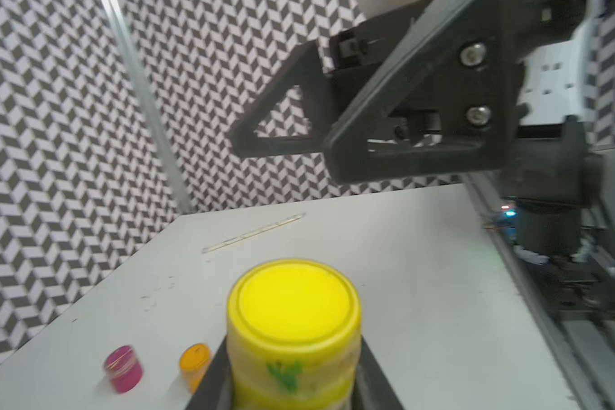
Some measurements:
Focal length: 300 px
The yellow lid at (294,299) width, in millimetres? 31 millimetres
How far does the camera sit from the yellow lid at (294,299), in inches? 2.9 inches
